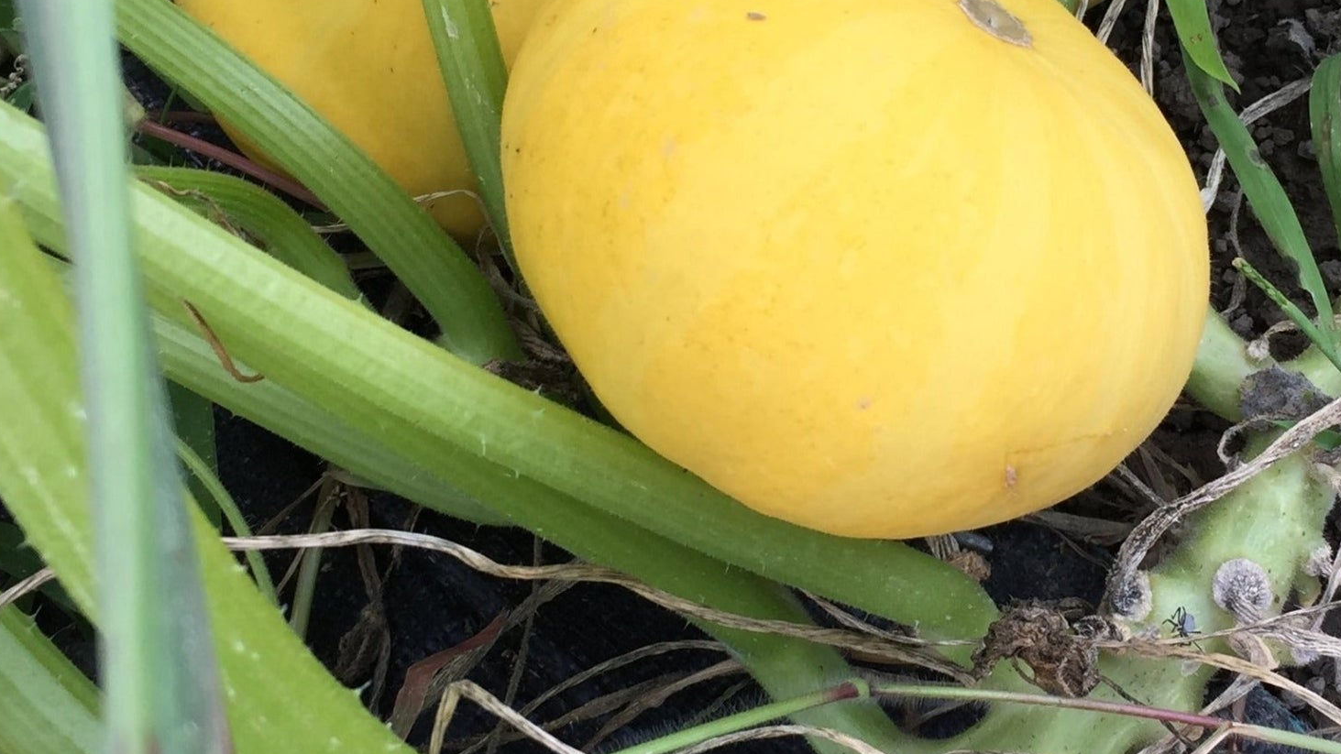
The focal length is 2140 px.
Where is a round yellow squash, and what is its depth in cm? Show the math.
Pixel: (851, 216)
Endpoints: (542, 13), (1162, 414)
Size in the image = sqrt((1162 - 542)**2 + (414 - 13)**2) = 738 px
Real size ~ 20.5 cm
Distance from the camera = focal length * real size / size in the image = 2140 * 20.5 / 738 = 59.4 cm
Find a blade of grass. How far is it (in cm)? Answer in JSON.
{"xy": [93, 173], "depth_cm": 34.6}
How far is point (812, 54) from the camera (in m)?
0.59
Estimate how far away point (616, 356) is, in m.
0.60
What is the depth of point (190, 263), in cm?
54.8
